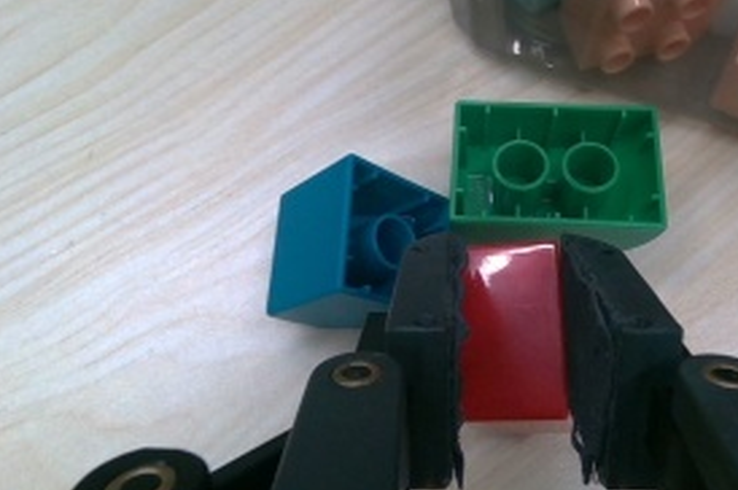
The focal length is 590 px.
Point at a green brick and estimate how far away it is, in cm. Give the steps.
Location: (558, 181)
Edges: (451, 171), (663, 178)
Size in pixels = √((663 - 451)² + (178 - 171)²) = 212 px
Real size ≈ 4.8 cm
Distance from the camera = focal length · real size / size in pixels = 590 · 4.8 / 212 = 13.4 cm
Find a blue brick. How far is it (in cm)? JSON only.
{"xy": [340, 246], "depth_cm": 12.1}
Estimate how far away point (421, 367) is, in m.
0.079
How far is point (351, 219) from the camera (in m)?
0.131
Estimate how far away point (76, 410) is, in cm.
14.2
